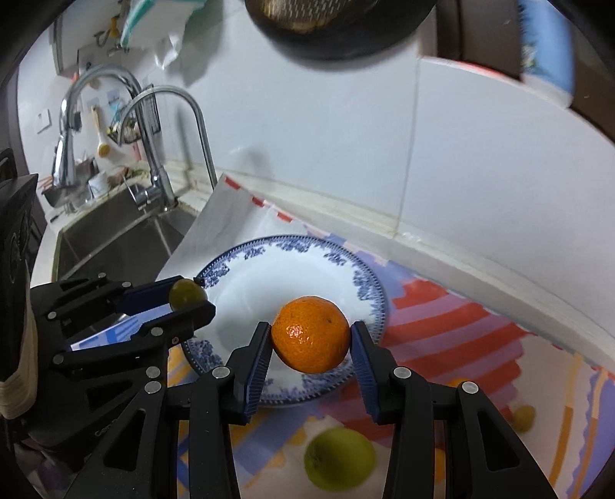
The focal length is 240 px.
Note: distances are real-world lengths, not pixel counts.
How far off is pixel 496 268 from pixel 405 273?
0.114 m

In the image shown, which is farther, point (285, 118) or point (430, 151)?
point (285, 118)

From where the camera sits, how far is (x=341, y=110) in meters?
0.222

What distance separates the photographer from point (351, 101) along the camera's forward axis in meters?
0.207

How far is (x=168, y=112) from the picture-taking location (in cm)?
43.5

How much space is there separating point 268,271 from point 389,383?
0.770 feet

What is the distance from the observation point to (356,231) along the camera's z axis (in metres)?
0.298

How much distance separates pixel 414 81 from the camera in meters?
0.156

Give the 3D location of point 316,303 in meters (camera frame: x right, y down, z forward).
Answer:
(0.003, 0.020, 0.118)

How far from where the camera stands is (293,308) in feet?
0.390

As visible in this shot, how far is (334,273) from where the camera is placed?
28.1 cm

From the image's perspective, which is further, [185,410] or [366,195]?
[366,195]

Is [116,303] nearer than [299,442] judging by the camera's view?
Yes

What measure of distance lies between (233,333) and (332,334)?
15.4 cm

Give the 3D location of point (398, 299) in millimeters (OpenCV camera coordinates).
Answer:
(100, 40, 256)

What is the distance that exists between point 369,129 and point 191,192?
457 mm

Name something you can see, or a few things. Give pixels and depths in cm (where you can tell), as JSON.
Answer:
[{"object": "tomato", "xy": [186, 294], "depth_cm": 14.6}, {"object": "small yellowish fruit", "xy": [524, 417]}, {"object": "orange tangerine", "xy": [310, 334], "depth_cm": 10.8}, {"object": "green fruit", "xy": [338, 459], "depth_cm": 10.9}, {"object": "colourful patterned cloth", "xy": [442, 326], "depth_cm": 22.4}]

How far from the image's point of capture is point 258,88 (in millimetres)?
260
